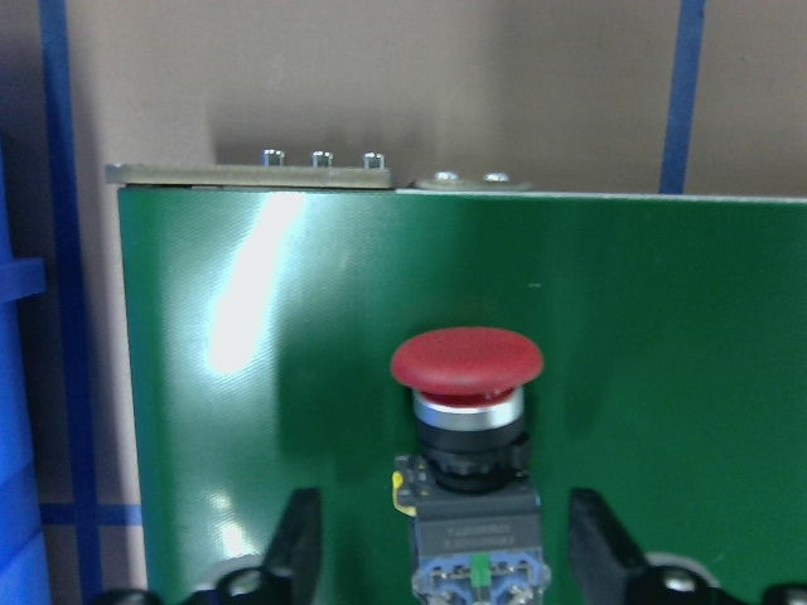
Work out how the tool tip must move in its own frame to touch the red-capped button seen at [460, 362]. 0.1in right; 1.6in up; 0.2in forward
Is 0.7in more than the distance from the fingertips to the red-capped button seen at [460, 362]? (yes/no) no
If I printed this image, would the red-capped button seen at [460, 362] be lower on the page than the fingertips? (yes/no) no
